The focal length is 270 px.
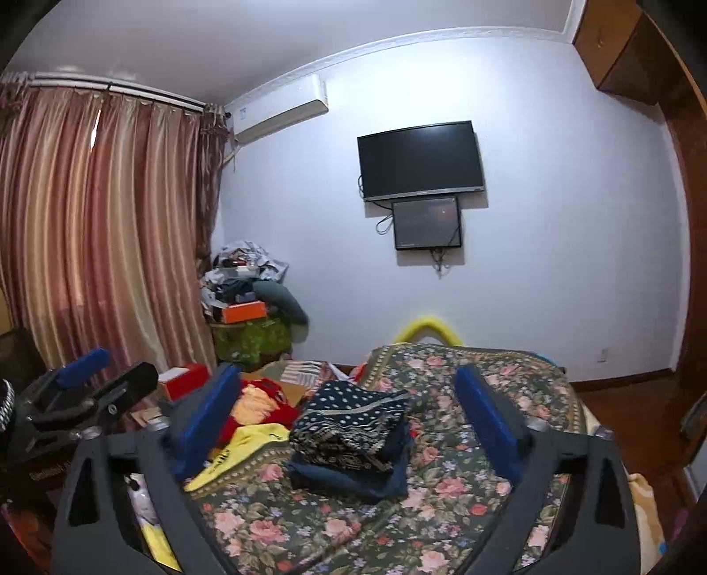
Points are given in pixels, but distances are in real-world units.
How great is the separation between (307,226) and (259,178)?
60.7 centimetres

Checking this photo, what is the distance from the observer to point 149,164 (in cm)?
138.9

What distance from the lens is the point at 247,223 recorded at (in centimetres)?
204.6

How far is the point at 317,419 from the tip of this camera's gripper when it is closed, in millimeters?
402

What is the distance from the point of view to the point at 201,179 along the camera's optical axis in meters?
1.833

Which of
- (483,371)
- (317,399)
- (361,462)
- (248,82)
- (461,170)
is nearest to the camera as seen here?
(361,462)

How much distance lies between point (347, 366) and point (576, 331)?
1416mm

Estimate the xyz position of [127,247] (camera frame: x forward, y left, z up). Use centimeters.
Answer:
(128.5, 135.1, 28.2)

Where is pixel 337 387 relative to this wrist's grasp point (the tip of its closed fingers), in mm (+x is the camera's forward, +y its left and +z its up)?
(476, 18, -183)

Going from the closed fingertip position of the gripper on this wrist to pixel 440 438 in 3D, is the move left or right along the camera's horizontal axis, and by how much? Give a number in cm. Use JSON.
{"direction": "right", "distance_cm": 22.4}

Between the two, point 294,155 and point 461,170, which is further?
point 294,155

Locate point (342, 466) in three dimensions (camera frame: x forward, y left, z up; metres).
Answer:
(0.441, 0.006, -0.329)

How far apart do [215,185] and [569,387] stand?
100.92 inches

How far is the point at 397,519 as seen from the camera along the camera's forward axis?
0.353 meters

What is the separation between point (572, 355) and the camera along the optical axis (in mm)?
1249

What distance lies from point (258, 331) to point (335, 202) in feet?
3.184

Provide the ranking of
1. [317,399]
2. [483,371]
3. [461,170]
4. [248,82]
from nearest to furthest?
[317,399], [483,371], [461,170], [248,82]

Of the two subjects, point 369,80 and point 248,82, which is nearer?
point 369,80

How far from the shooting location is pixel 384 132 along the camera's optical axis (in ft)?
4.699

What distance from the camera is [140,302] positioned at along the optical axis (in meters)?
1.344

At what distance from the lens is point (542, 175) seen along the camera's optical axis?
1.160 m

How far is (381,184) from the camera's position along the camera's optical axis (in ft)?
4.945

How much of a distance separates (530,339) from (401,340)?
0.834 metres

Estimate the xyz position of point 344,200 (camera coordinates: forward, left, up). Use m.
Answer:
(1.691, 0.005, 0.594)

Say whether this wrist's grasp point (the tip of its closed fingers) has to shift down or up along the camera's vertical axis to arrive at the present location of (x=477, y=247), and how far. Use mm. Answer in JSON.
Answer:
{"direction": "up", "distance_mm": 296}

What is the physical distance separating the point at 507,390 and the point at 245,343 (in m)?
1.449
